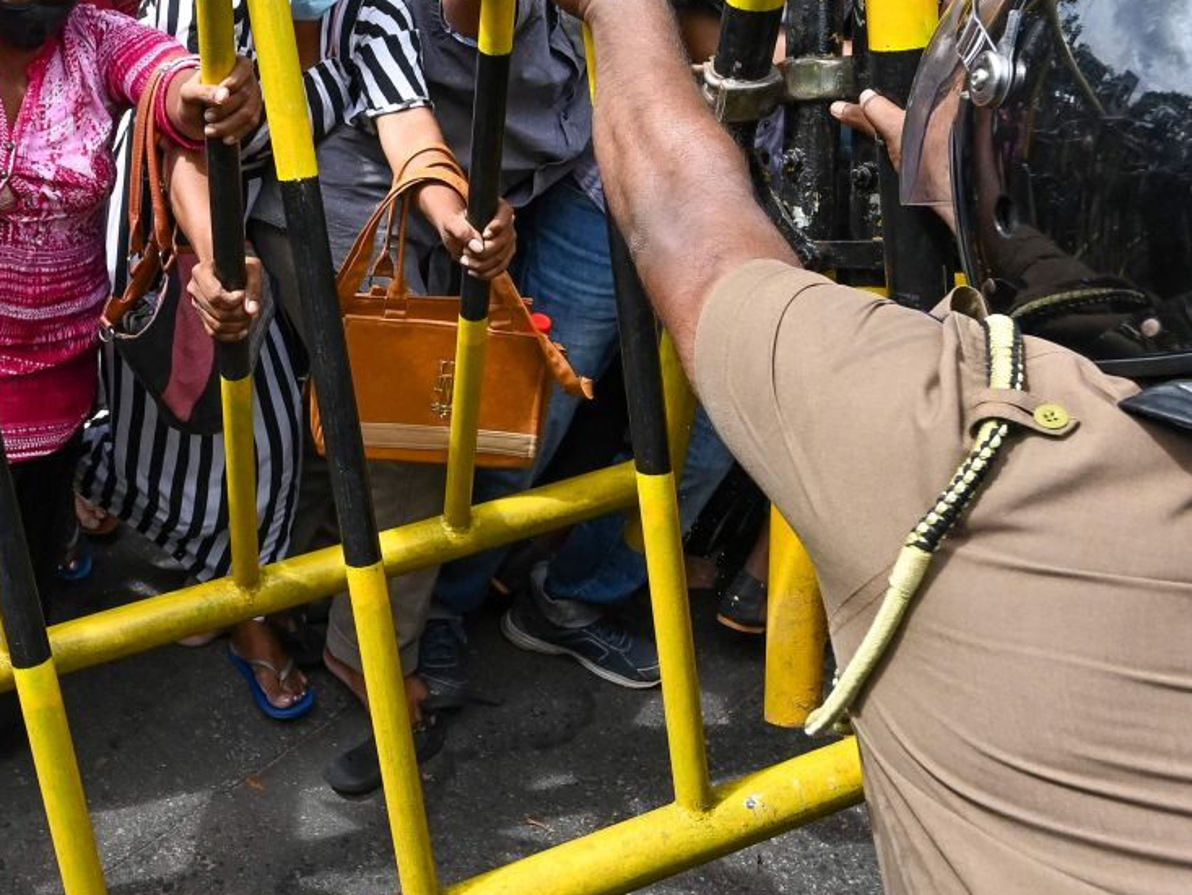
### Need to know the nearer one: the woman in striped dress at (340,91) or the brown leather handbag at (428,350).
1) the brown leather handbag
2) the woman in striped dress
1

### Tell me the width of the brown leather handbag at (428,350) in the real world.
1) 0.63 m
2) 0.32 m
2

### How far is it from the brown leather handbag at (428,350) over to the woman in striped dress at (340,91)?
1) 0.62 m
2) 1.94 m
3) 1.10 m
1

